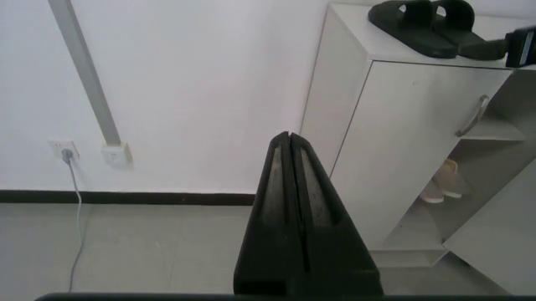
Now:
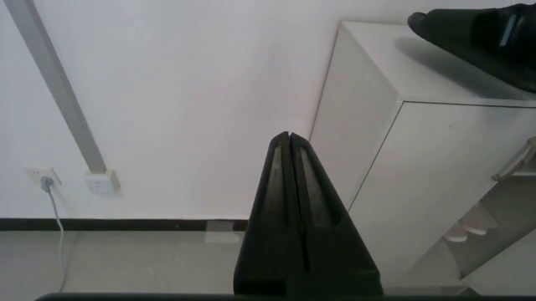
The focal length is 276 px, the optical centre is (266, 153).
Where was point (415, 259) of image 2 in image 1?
[398, 219]
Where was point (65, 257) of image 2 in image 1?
[82, 226]
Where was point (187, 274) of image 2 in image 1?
[193, 242]
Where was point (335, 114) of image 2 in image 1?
[324, 85]
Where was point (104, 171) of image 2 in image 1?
[118, 144]
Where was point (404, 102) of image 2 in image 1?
[373, 61]
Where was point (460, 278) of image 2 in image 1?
[441, 243]
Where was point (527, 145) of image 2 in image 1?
[480, 102]
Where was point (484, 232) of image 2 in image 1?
[459, 195]
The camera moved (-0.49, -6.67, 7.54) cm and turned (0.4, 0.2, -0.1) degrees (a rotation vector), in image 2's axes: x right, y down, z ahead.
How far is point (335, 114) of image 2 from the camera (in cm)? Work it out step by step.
Match in image 1: (324, 85)
Lens distortion: small
With the camera's turn undone = (324, 85) rotated by (-0.4, -0.2, 0.1) degrees = (323, 87)
Disparity in y = 87 − 114 = -27 px
Pixels from centre = 87 − 153 = -66 px
Depth = (focal length × move down − pixels from centre × move ahead) ÷ disparity = (276 × (-6.67) − (-66) × 7.54) ÷ (-27) = (-1840.92 − (-497.64)) ÷ (-27) = -1343.28 ÷ (-27) = 49.8 cm
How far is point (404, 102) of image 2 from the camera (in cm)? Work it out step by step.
Match in image 1: (373, 61)
Lens distortion: small
With the camera's turn undone = (373, 61) rotated by (-0.4, -0.2, 0.1) degrees = (372, 63)
Disparity in y = 63 − 102 = -39 px
Pixels from centre = 63 − 153 = -90 px
Depth = (focal length × move down − pixels from centre × move ahead) ÷ disparity = (276 × (-6.67) − (-90) × 7.54) ÷ (-39) = (-1840.92 − (-678.6)) ÷ (-39) = -1162.32 ÷ (-39) = 29.8 cm
